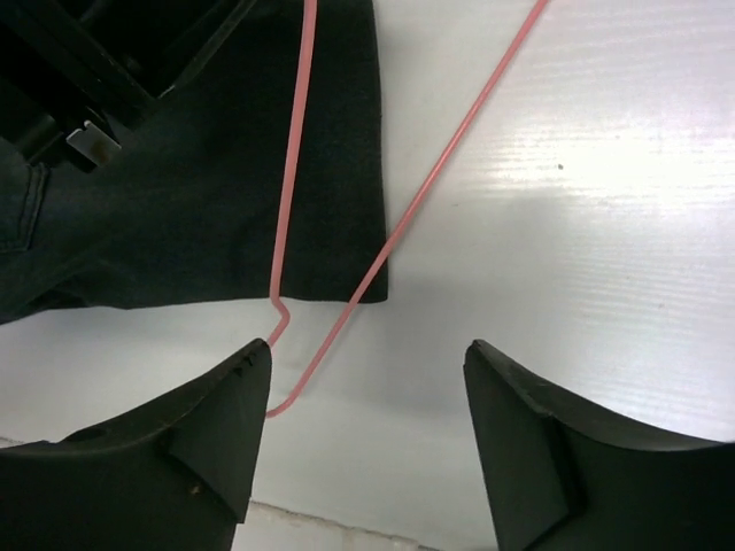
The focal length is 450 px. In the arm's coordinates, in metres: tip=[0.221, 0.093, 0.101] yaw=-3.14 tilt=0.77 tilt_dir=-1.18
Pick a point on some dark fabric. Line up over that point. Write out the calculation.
Dark fabric: at (172, 224)
Going straight down, the gripper lands at: (437, 292)
Gap right in the picture ≈ -0.155 m
Gap up in the picture ≈ 0.038 m
Picture right, in the arm's axes = (cos(yaw), sin(yaw)) = (cos(-3.14), sin(-3.14)) = (-1.000, -0.002)
Picture up, in the arm's axes = (-sin(yaw), cos(yaw)) = (0.002, -1.000)
Move = gap right × picture right + gap up × picture up = -0.155 × (-1.000, -0.002) + 0.038 × (0.002, -1.000) = (0.155, -0.038) m
Goal = tip + move = (0.221, 0.093) + (0.155, -0.038) = (0.376, 0.055) m
Distance to move = √(0.155² + (-0.038)²) = 0.160 m
Already lined up (within 0.02 m)? 0.160 ≥ 0.02, so no
